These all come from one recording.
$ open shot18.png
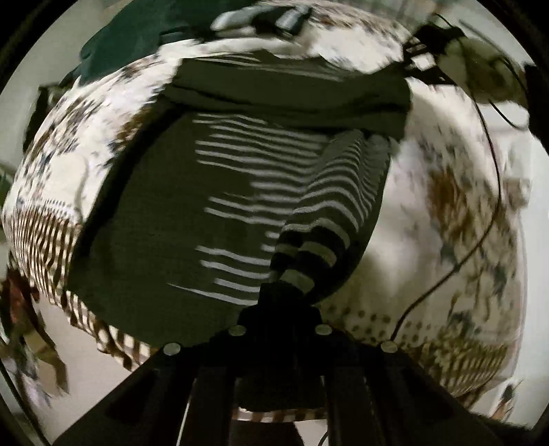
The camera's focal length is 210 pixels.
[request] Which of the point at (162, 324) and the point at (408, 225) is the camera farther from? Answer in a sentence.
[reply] The point at (408, 225), it's more distant.
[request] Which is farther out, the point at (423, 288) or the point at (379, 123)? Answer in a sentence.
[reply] The point at (379, 123) is farther.
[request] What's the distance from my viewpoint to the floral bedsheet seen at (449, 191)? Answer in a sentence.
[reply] It's about 27.5 cm away.
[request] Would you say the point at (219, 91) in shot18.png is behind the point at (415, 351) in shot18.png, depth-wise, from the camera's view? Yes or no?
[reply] yes
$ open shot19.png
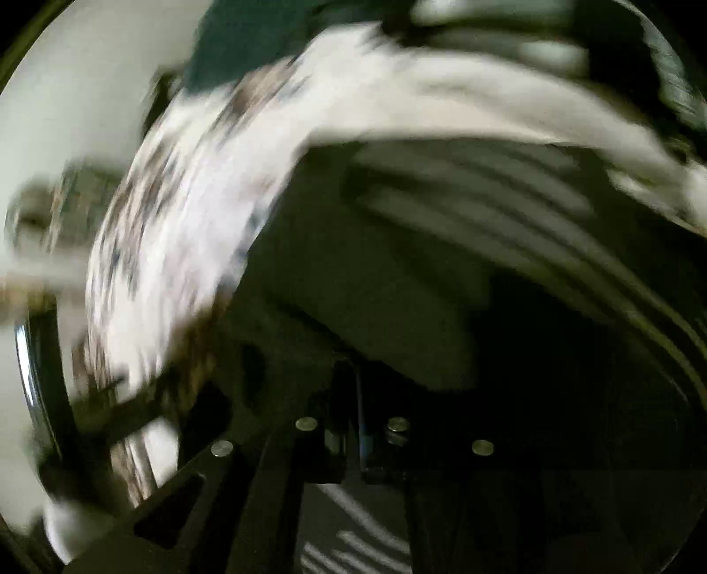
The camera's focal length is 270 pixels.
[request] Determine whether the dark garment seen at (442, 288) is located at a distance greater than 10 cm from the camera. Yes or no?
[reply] yes
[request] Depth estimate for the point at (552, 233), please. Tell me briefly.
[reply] Maybe 11.5 cm.
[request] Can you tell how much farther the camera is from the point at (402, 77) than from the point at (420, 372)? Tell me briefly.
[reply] 5.2 cm behind.
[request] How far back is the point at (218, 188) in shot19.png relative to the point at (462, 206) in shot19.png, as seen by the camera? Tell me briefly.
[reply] Roughly 8.3 cm farther from the camera.
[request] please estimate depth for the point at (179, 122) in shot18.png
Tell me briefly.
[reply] Close to 29.2 cm.
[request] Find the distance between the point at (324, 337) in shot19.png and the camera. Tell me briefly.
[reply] Roughly 14.7 cm.
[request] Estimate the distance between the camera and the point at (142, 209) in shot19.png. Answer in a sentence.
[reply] The depth is 29.8 cm.
